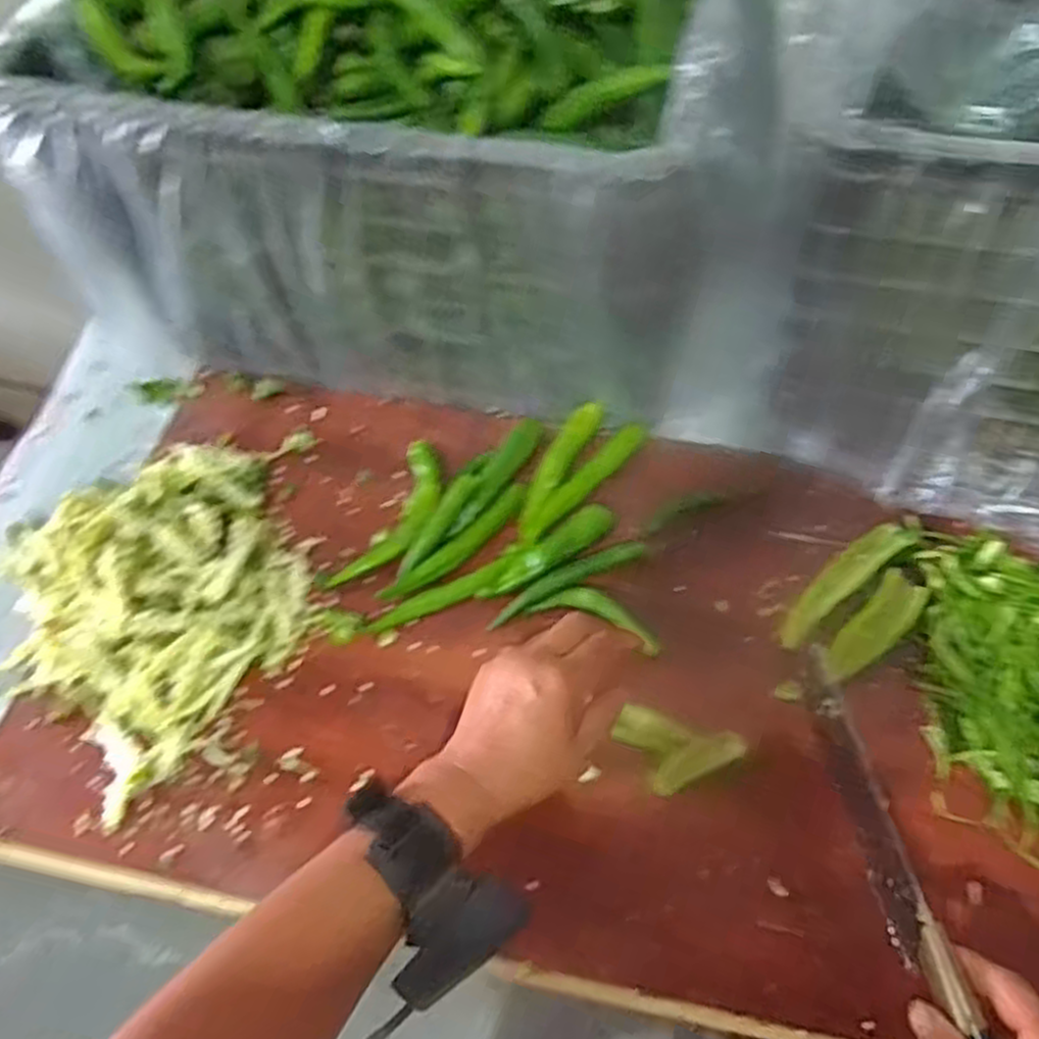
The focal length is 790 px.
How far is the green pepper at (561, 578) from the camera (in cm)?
58.2
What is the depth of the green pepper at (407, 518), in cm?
60.3
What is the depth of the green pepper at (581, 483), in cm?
62.1
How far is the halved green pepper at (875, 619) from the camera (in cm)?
56.5
